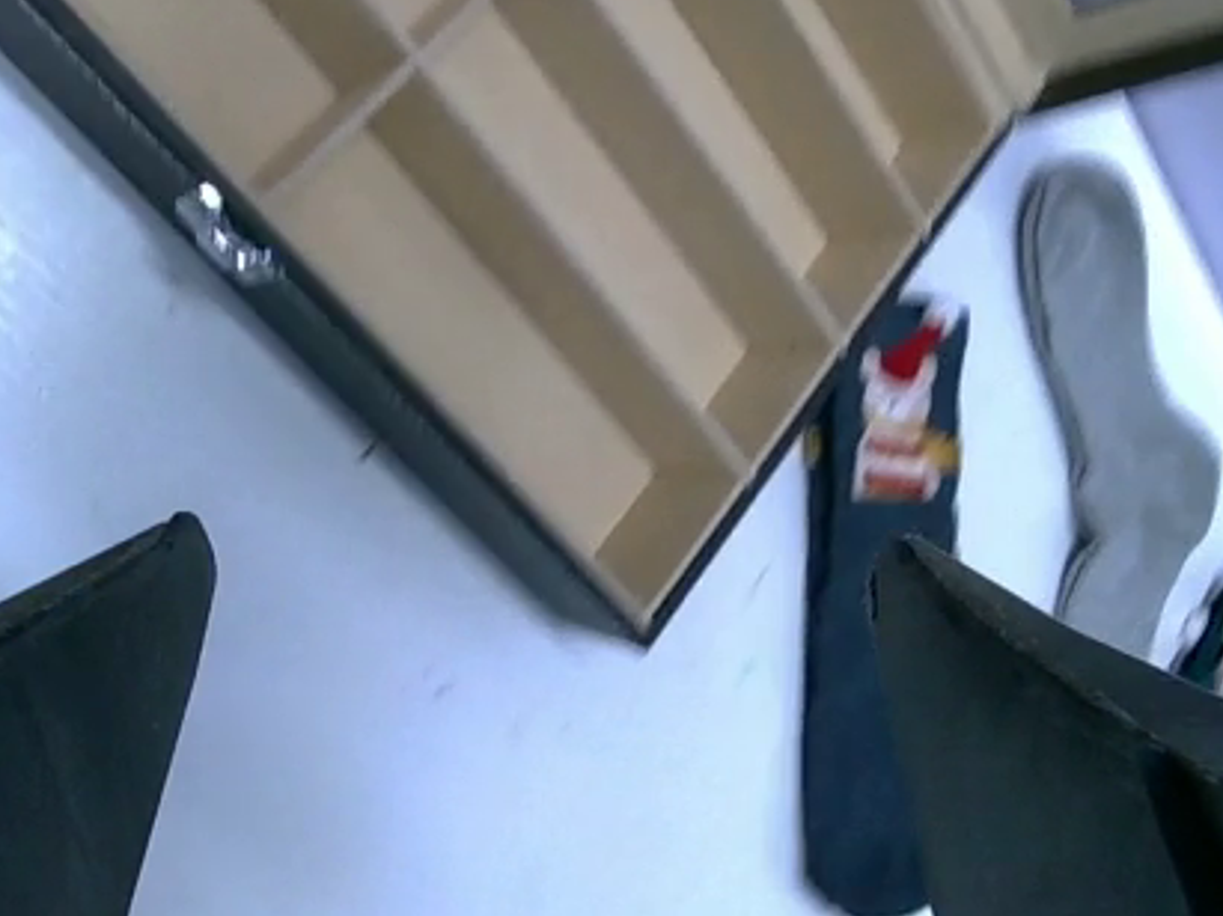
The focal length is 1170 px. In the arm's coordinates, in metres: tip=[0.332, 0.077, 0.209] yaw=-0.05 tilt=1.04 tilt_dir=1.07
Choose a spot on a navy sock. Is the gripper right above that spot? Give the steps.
Navy sock: pixel (882, 486)
Going straight down, the gripper lands at: (126, 485)
Gap right in the picture ~ 0.279 m
Gap up in the picture ~ -0.004 m
Picture right, in the arm's axes = (cos(yaw), sin(yaw)) = (cos(-0.05), sin(-0.05)) = (0.999, -0.050)
Picture up, in the arm's axes = (-sin(yaw), cos(yaw)) = (0.050, 0.999)
Move = gap right * picture right + gap up * picture up = 0.279 * (0.999, -0.050) + (-0.004) * (0.050, 0.999) = (0.279, -0.018) m
Target = tip + move = (0.332, 0.077) + (0.279, -0.018) = (0.611, 0.059) m
Length of the move = sqrt(0.279**2 + (-0.018)**2) = 0.280 m
Lined up (within 0.02 m)? 0.280 >= 0.02, so no
